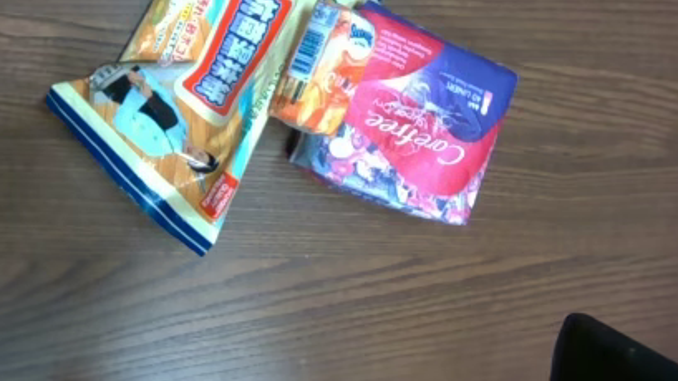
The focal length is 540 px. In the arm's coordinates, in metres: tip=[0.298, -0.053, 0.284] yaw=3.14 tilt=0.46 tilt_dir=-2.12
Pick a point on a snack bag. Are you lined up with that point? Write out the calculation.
Snack bag: at (168, 111)
Where the gripper would land: (158, 183)
Error right in the picture ≈ 0.007 m
Error up in the picture ≈ 0.044 m
Picture right, in the arm's axes = (cos(yaw), sin(yaw)) = (cos(3.14), sin(3.14)) = (-1.000, 0.002)
Picture up, in the arm's axes = (-sin(yaw), cos(yaw)) = (-0.002, -1.000)
Move = error right * picture right + error up * picture up = 0.007 * (-1.000, 0.002) + 0.044 * (-0.002, -1.000) = (-0.007, -0.044) m
Target = tip + move = (0.298, -0.053) + (-0.007, -0.044) = (0.291, -0.097) m
Length of the move = sqrt((-0.007)^2 + (-0.044)^2) = 0.045 m
Lined up (within 0.02 m)? 0.045 >= 0.02, so no
